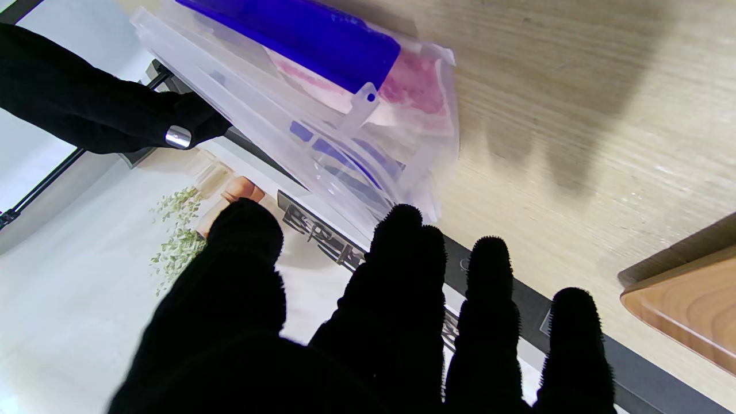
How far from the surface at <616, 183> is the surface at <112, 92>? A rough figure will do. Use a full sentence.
A straight line from the surface at <112, 92> to the surface at <616, 183> would be 12 inches long.
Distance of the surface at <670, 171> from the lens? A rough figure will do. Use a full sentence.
The camera depth at the surface at <670, 171> is 5 inches.
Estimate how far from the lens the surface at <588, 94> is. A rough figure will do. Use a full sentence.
The distance from the camera to the surface at <588, 94> is 4 inches.
